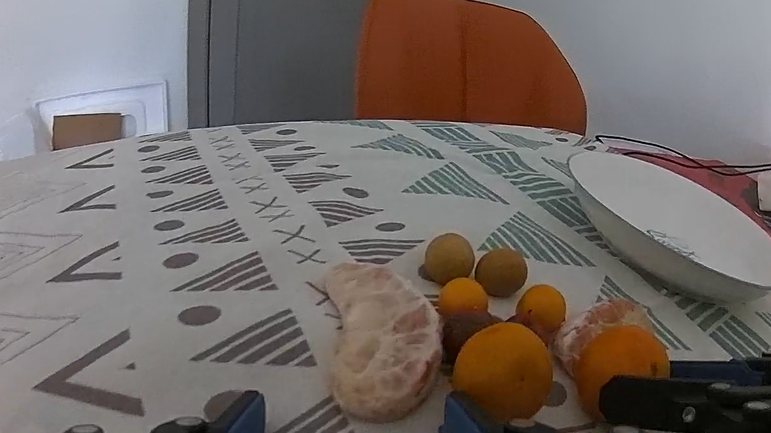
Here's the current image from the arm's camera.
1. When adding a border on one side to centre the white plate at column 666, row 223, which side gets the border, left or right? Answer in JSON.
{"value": "right"}
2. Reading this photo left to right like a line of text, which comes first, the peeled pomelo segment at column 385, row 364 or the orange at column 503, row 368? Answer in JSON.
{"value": "the peeled pomelo segment"}
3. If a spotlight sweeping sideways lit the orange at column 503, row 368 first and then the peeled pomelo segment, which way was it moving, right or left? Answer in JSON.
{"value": "left"}
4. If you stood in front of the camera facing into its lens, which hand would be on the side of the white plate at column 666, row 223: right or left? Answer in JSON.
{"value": "left"}
